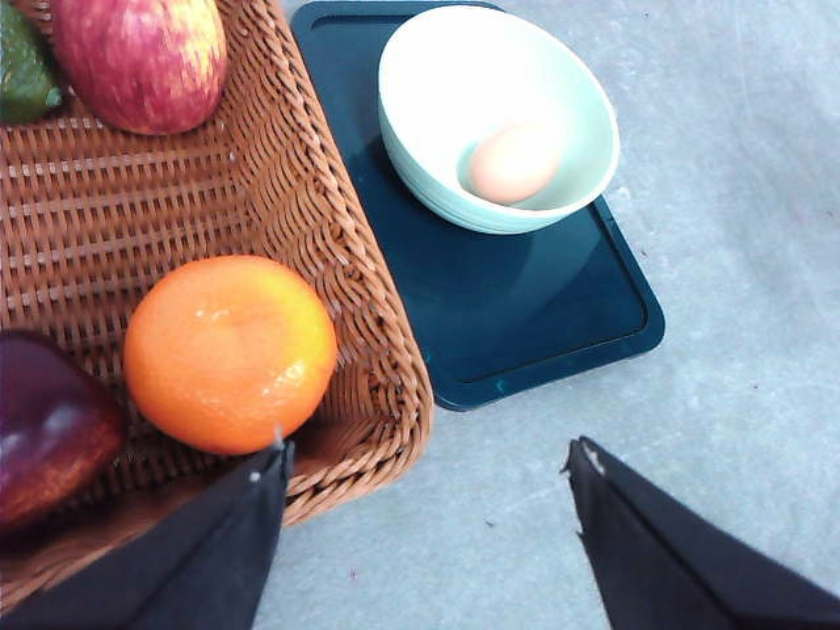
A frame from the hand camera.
Looking at the picture, what's the actual width of the egg at <515, 163>, in metres? Leave out the unit. -> 0.054
Based on this photo, what's the distance between the egg at <515, 163> and the green fruit at <30, 92>, in metres? Leave out the unit. -> 0.235
Tell me: the green fruit at <30, 92> or the bowl at <465, 71>, which is nearer the camera? -> green fruit
